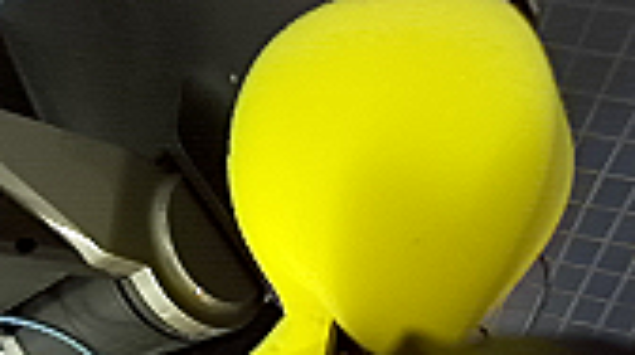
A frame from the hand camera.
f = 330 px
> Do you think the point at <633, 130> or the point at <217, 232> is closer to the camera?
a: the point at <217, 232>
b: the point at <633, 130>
a
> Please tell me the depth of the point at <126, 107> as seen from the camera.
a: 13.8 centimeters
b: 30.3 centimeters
b
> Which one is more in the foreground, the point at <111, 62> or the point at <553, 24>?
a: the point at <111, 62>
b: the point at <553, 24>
a
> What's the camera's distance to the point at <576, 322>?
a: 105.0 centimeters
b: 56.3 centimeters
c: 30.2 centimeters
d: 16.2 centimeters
b
